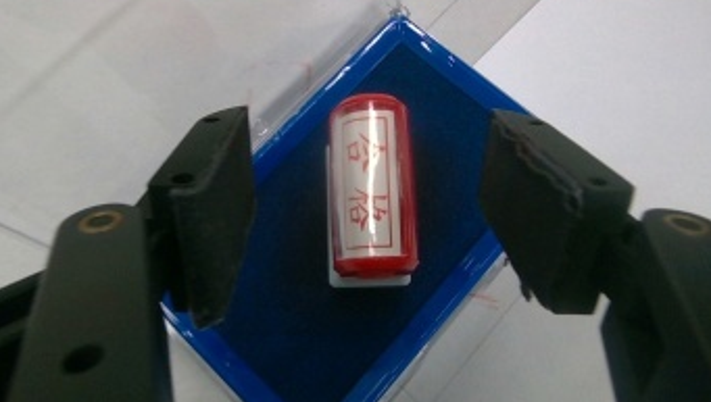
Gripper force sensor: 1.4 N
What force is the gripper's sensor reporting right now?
1.4 N
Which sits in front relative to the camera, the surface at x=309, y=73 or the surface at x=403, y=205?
The surface at x=403, y=205
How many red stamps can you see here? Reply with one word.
One
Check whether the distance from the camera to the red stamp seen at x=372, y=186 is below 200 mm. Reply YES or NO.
YES
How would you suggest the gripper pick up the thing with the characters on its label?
Close the jaws gently on its two long sides and lift it straight up, keeping clear of the pad beneath.
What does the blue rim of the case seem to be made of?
It seems to be made of shiny plastic.
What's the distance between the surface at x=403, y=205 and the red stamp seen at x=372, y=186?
Approximately 10 mm
